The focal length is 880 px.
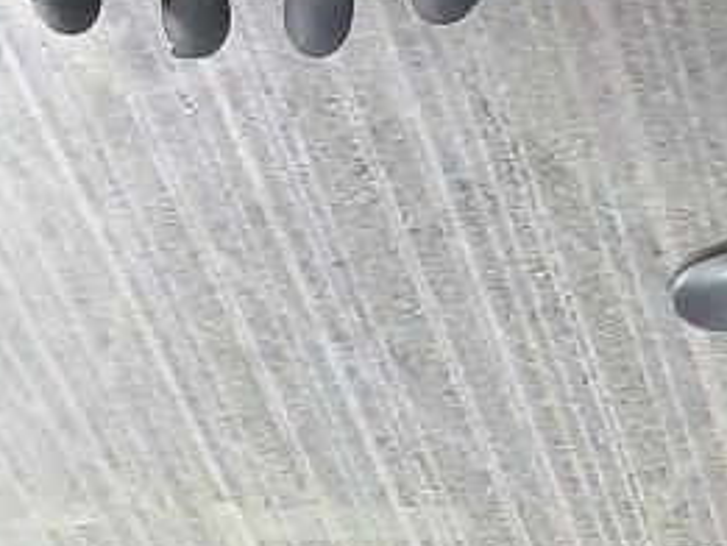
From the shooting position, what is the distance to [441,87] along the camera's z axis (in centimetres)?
68.6

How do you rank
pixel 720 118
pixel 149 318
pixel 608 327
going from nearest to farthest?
pixel 720 118
pixel 608 327
pixel 149 318

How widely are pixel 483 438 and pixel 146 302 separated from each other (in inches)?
13.93

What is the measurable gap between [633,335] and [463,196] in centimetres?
17.3

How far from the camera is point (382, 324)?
81.9 centimetres

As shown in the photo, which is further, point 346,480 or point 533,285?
point 346,480

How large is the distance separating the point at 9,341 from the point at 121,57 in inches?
16.31

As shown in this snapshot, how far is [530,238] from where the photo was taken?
2.396 ft

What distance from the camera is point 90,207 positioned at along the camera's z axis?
0.858 meters

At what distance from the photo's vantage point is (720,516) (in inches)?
32.05

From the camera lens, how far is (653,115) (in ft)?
2.137

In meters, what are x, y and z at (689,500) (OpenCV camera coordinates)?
(0.269, 0.186, 0.815)

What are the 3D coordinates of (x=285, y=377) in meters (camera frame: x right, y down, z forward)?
(-0.078, 0.103, 0.886)

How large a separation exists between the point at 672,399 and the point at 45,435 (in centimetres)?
70.2

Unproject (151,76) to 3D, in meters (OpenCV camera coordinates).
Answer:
(-0.189, -0.176, 0.759)

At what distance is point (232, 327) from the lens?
2.880 feet

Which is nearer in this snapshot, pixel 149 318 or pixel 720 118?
pixel 720 118

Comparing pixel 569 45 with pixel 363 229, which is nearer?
pixel 569 45

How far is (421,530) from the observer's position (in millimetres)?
930

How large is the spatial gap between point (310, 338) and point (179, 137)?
0.230 m

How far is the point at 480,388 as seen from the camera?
0.822m

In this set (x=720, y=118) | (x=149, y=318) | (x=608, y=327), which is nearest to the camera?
(x=720, y=118)

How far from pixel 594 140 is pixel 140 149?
401mm
